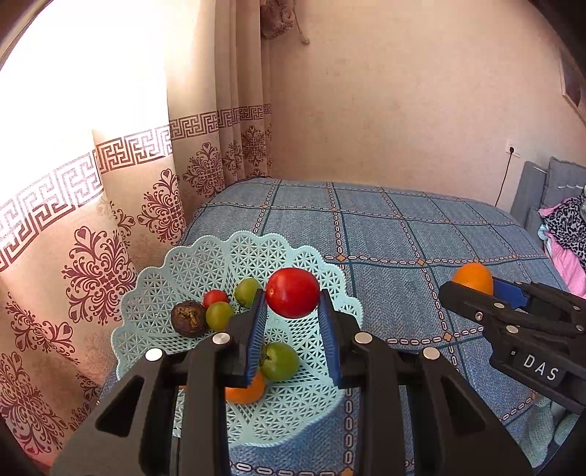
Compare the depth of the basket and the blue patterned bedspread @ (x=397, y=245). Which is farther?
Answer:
the blue patterned bedspread
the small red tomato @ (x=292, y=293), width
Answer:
approx. 1.1 in
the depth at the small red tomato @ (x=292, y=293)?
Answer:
approx. 4.2 in
